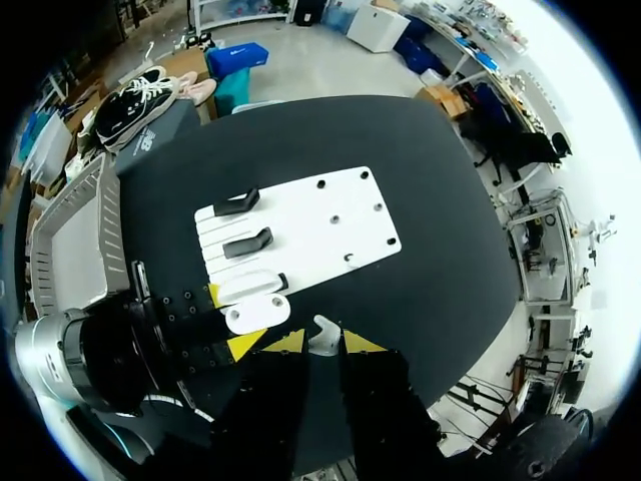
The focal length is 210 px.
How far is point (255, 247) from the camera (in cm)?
26.5
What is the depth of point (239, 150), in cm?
30.8
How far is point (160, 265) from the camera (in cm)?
25.2
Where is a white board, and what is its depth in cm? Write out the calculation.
Location: (312, 243)
Edges: (281, 184), (312, 284)
Apparent size = sqrt((312 - 281)^2 + (284 - 184)^2) = 105 px
True size: about 15.8 cm
Depth = focal length * true size / apparent size = 210 * 15.8 / 105 = 31.6 cm
